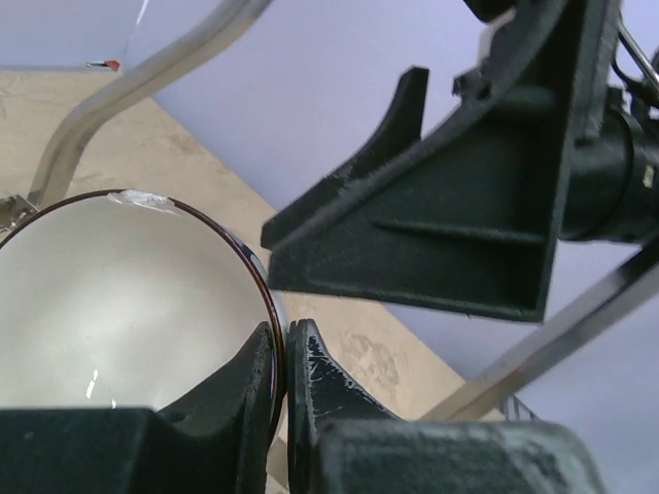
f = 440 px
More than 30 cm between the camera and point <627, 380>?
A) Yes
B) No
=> A
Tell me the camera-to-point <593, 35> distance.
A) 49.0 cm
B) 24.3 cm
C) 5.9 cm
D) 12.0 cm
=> D
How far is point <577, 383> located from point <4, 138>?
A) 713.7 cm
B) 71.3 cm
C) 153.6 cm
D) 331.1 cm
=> B
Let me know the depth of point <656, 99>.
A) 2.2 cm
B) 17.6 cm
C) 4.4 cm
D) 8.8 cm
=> B
